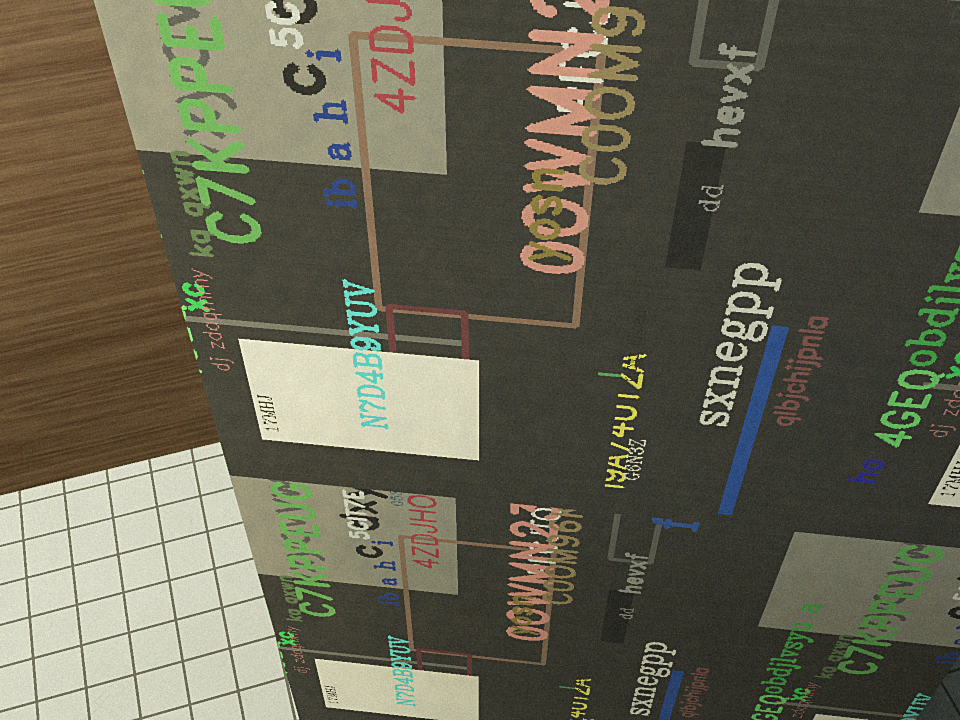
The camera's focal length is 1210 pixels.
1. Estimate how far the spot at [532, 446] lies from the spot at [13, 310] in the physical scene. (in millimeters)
402 mm.
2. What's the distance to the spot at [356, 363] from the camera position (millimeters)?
267 mm.
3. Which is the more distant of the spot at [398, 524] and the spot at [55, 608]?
The spot at [55, 608].
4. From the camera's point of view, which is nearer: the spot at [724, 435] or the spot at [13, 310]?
The spot at [724, 435].
